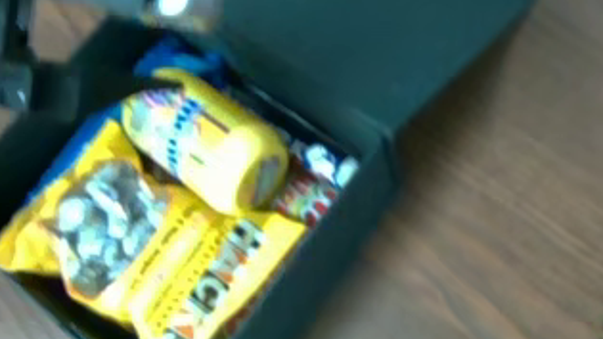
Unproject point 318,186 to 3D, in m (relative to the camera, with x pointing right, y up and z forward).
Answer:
(0.012, -0.010, 0.379)

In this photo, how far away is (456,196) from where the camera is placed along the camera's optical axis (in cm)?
39.0

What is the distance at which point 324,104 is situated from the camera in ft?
1.167

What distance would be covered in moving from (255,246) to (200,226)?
33mm

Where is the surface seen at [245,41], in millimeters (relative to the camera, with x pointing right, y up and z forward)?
(-31, 75, 372)

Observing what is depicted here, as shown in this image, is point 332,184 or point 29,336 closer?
point 332,184

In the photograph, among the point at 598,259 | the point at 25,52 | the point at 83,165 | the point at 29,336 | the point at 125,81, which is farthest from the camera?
the point at 29,336

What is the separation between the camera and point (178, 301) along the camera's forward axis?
1.162ft

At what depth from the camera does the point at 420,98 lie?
0.345 metres

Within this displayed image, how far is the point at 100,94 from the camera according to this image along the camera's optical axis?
25.2 cm

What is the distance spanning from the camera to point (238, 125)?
1.140 feet

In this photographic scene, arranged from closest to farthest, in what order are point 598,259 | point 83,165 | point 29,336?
point 598,259 < point 83,165 < point 29,336

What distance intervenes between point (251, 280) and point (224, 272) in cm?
1.6

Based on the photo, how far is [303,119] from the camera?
0.401 metres

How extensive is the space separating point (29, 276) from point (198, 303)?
104mm

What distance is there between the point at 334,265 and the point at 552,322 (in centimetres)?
13.4

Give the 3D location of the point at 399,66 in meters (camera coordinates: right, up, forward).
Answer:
(0.059, 0.061, 0.364)

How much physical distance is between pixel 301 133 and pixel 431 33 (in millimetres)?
104

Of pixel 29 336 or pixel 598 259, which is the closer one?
pixel 598 259

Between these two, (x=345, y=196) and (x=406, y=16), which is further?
(x=406, y=16)

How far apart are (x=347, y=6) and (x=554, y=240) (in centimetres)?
19.6

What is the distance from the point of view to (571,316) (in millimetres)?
350

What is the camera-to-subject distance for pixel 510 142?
393 mm
